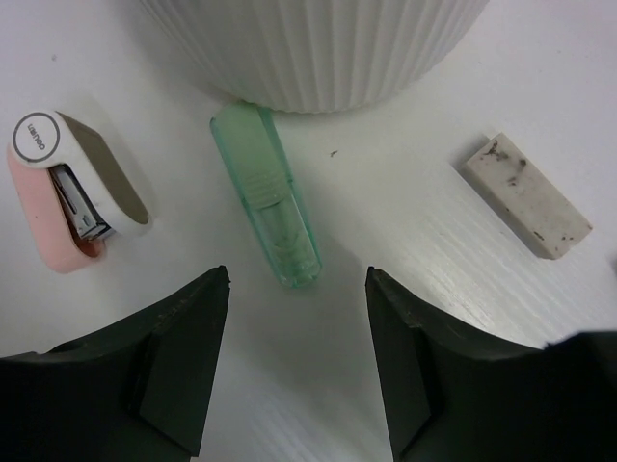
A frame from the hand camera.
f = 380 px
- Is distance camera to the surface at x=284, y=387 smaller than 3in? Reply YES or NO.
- NO
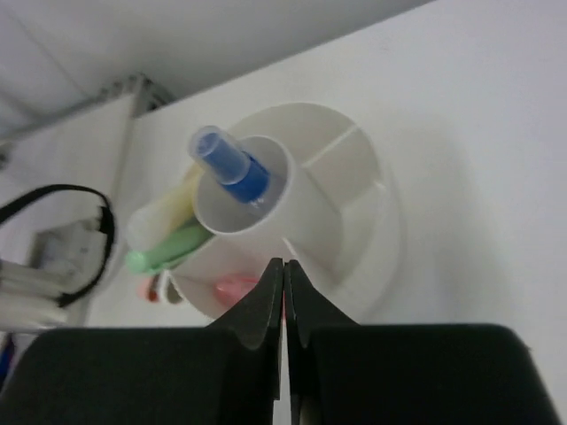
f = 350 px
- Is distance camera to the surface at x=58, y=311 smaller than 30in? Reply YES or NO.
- YES
